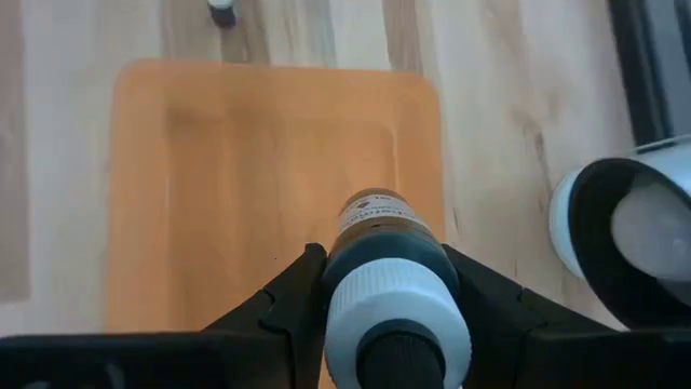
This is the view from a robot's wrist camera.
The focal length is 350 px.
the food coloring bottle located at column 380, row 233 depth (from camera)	0.081 meters
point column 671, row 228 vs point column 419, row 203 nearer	Point column 671, row 228
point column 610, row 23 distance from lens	0.322 meters
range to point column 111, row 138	0.238 meters
